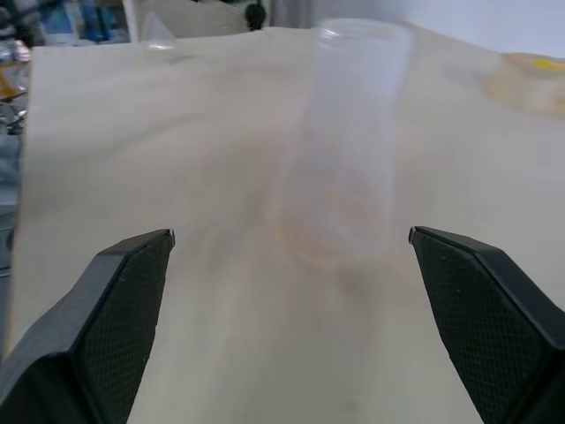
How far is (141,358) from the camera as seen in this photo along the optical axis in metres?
0.076

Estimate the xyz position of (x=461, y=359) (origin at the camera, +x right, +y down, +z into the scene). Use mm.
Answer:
(41, 33, 76)

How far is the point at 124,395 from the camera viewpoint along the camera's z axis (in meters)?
0.068

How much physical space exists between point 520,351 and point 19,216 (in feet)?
0.959

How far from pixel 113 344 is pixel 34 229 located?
8.66 inches

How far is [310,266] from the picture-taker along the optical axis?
21.6 centimetres

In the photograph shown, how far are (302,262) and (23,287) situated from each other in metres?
0.163

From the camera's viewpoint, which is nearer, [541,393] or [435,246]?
[541,393]

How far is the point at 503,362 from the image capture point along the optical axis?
0.208ft

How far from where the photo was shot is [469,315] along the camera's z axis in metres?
0.073

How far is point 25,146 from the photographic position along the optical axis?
322 mm

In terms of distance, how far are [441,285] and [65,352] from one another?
3.18 inches

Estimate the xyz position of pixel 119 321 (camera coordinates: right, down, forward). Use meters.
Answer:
(-0.030, 0.021, 0.066)

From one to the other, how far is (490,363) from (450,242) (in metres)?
0.028

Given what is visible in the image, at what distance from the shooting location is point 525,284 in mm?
65

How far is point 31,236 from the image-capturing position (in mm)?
230

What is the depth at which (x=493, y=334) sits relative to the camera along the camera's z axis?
0.066 m

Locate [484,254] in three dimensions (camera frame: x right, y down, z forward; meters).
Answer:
(0.044, 0.009, 0.073)

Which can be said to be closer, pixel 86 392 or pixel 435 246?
pixel 86 392

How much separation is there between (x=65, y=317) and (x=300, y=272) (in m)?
0.163
